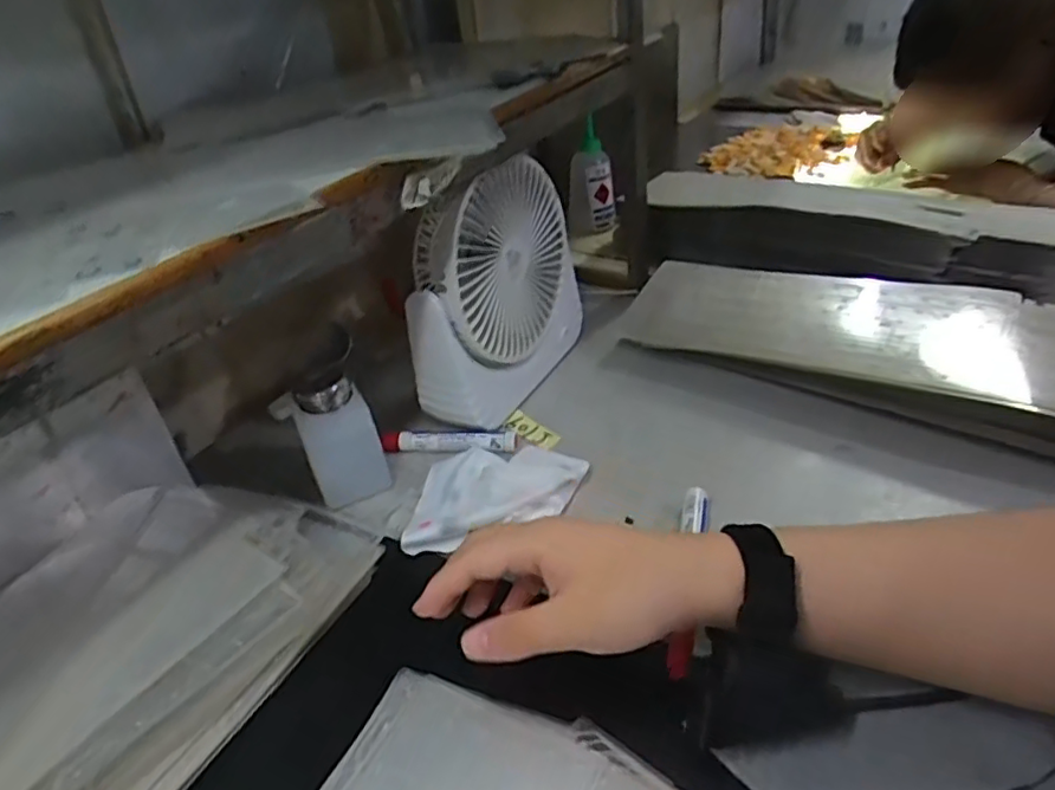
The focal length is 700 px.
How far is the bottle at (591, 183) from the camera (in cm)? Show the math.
Edges: (590, 113), (589, 236)
Physical size parallel to the image plane ≈ 15.3 cm
Size in the image = √((590 - 589)² + (236 - 113)²) = 123 px
Depth = focal length · physical size / size in the image = 700 · 15.3 / 123 = 87.1 cm
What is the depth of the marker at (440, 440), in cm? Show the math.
Edges: (381, 442), (516, 441)
Physical size parallel to the image plane ≈ 11.1 cm
Size in the image = √((516 - 381)² + (442 - 441)²) = 135 px
Depth = focal length · physical size / size in the image = 700 · 11.1 / 135 = 57.6 cm
